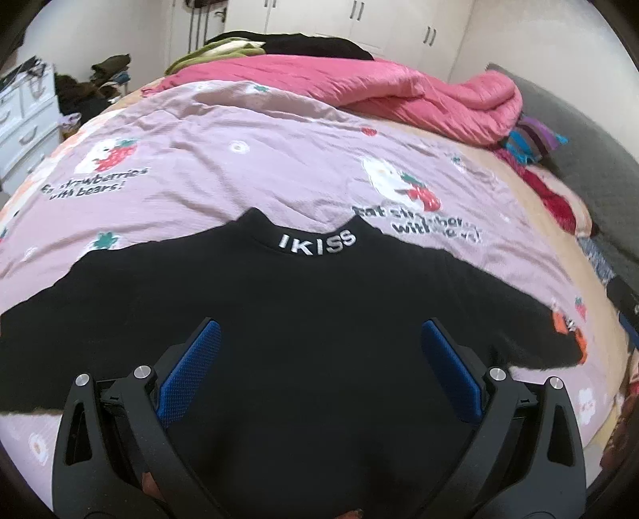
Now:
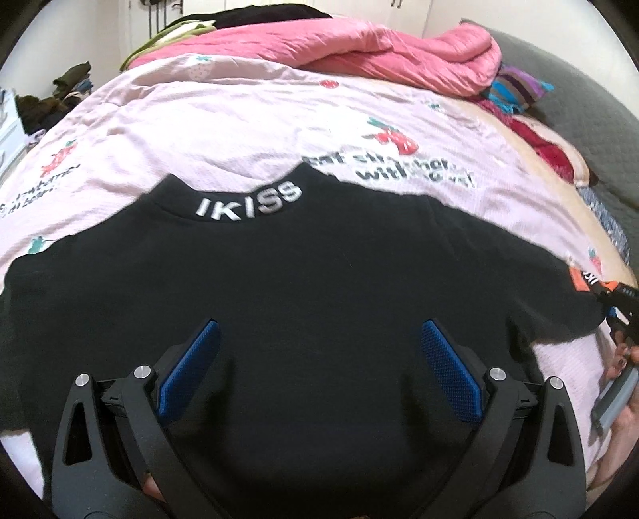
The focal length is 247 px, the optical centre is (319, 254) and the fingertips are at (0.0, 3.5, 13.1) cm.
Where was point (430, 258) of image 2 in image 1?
[441, 298]
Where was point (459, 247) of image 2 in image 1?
[462, 292]
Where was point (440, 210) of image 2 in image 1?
[452, 262]
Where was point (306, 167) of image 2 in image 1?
[359, 219]
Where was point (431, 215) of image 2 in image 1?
[445, 266]
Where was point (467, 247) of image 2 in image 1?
[468, 292]
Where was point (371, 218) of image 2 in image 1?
[403, 265]
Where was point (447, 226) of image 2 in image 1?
[455, 275]
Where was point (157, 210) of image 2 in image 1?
[246, 237]
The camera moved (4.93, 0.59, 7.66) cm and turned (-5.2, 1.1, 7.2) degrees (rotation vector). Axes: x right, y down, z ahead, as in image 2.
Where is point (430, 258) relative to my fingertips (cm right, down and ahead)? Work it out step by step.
Same point in image 1: (441, 298)
Lens distortion: too large to triangulate
Depth by eye ~ 18.1 cm
Right of the camera ~ 8.8 cm
Down from the camera ~ 0.4 cm
Offset = (right, down, depth) - fingertips = (8.8, 0.4, 18.1) - (0.0, 3.5, 13.1) = (8.8, -3.1, 5.0) cm
Between the fingers? no
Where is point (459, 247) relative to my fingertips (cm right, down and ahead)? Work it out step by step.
Same point in image 1: (462, 292)
Lens distortion: too large to triangulate
Depth by eye ~ 19.1 cm
Right of the camera ~ 12.3 cm
Down from the camera ~ -0.6 cm
Offset = (right, down, depth) - fingertips = (12.3, -0.6, 19.1) - (0.0, 3.5, 13.1) = (12.3, -4.1, 6.0) cm
Between the fingers? no
